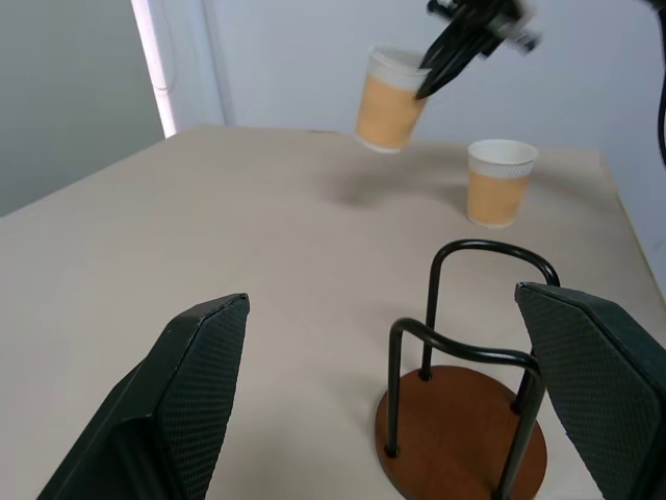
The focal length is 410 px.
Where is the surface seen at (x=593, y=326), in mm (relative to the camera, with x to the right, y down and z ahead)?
(46, 13, 72)

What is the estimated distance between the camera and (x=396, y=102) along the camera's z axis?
14.87 inches

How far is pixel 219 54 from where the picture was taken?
0.888 m

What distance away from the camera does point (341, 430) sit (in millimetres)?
249

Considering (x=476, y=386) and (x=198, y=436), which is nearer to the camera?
(x=198, y=436)

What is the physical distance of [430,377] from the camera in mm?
265

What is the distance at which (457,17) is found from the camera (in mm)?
343

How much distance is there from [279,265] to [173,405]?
34.0 cm

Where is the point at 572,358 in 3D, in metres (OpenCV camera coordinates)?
(0.046, 0.021, 0.079)

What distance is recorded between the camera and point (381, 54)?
373 mm

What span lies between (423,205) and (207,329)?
1.397 feet

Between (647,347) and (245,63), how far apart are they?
3.113 ft

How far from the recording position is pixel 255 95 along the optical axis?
90.9cm

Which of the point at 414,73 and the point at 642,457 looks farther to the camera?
the point at 414,73

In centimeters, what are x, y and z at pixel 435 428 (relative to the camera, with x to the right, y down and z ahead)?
(5.9, 10.4, 23.8)

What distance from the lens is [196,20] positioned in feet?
2.831

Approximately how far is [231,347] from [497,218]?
0.406 metres

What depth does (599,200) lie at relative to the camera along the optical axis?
18.79 inches

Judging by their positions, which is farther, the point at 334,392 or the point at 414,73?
the point at 414,73

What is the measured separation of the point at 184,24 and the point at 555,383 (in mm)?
1009

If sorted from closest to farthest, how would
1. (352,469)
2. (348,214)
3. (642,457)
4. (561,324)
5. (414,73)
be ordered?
(642,457) < (561,324) < (352,469) < (414,73) < (348,214)

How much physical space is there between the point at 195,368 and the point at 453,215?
1.396 ft

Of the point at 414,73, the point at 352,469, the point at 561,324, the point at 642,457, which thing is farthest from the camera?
the point at 414,73
